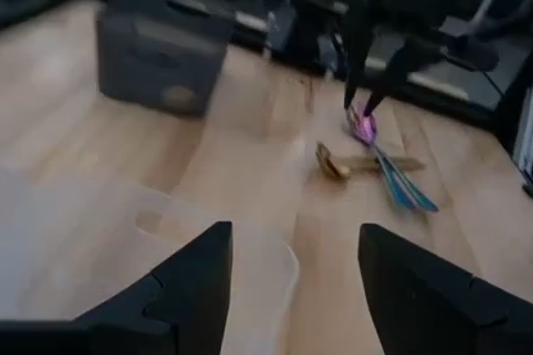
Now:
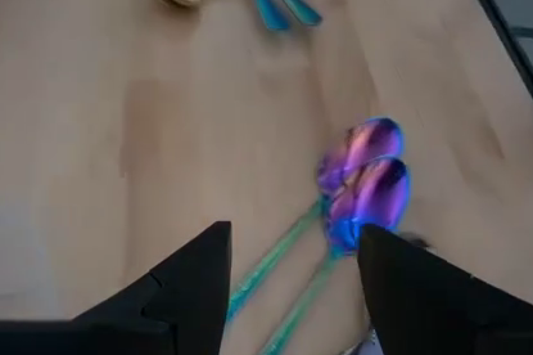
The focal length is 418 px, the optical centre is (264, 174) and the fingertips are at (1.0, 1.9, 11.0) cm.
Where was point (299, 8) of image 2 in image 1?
[421, 198]
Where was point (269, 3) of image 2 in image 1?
[399, 189]
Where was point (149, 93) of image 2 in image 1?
[312, 223]
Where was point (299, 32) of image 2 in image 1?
[420, 215]
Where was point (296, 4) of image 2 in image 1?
[418, 195]
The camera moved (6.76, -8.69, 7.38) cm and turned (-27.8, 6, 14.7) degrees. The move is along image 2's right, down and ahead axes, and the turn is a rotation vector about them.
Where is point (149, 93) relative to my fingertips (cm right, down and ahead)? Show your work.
Same point in image 1: (312, 223)
Lens distortion: small
Without the rotation = (312, 223) rotated by (27.8, -6, -14.7) degrees = (253, 6)
Shift in x = 253 - 149 = 104 px
Pixels from centre = 253 - 264 = -11 px
Depth = (focal length * move right - pixels from centre * move ahead) / shift = (418 * 6.76 - (-11) * 7.38) / 104 = (2825.68 - (-81.18)) / 104 = 2906.86 / 104 = 28.0 cm
Right of the camera = (x - centre x) * depth / focal length = (149 - 264) * 28.0 / 418 = -7.7 cm
Down from the camera = (y - centre y) * depth / focal length = (93 - 174) * 28.0 / 418 = -5.4 cm
From the fingertips = (right, down, depth) - fingertips = (-7.7, -5.4, 28.0) - (1.0, 1.9, 11.0) = (-8.7, -7.3, 17.0) cm
Would the fingertips close on that exact spot? no
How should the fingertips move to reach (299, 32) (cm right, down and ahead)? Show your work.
Same point in image 1: (420, 215)
Lens distortion: small
Without the rotation = (420, 215) rotated by (27.8, -6, -14.7) degrees = (362, -32)
Shift in y = -32 - 32 = -64 px
Pixels from centre = -32 - 174 = -206 px
Depth = (focal length * move down - pixels from centre * move ahead) / shift = (418 * (-8.69) - (-206) * 7.38) / (-64) = (-3632.42 - (-1520.28)) / (-64) = -2112.14 / (-64) = 33.0 cm
Right of the camera = (x - centre x) * depth / focal length = (299 - 264) * 33.0 / 418 = 2.8 cm
Down from the camera = (y - centre y) * depth / focal length = (32 - 174) * 33.0 / 418 = -11.2 cm
From the fingertips = (right, down, depth) - fingertips = (2.8, -11.2, 33.0) - (1.0, 1.9, 11.0) = (1.8, -13.1, 22.0) cm
Would the fingertips close on that exact spot? no
